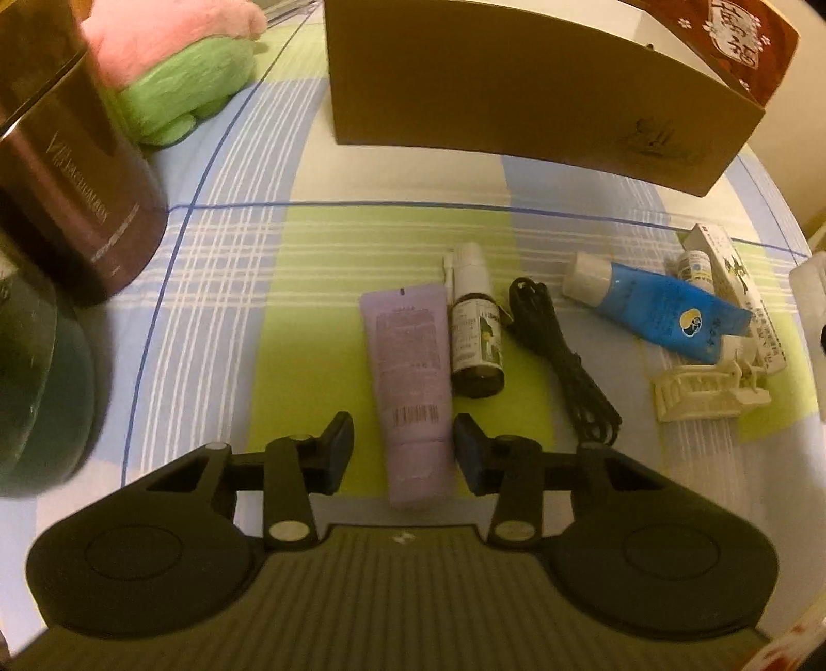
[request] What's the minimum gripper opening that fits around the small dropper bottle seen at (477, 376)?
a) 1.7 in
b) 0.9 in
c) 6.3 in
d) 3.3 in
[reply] b
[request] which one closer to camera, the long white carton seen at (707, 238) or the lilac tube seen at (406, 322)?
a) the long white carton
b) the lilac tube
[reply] b
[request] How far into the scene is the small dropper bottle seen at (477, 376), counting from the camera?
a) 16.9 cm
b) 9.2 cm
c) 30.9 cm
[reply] a
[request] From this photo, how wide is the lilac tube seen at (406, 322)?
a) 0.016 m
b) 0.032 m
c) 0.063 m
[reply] b
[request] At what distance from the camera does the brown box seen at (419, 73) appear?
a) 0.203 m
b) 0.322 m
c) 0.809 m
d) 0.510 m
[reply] a
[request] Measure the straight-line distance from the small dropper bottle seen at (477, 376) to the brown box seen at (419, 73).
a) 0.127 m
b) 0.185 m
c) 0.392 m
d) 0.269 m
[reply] b
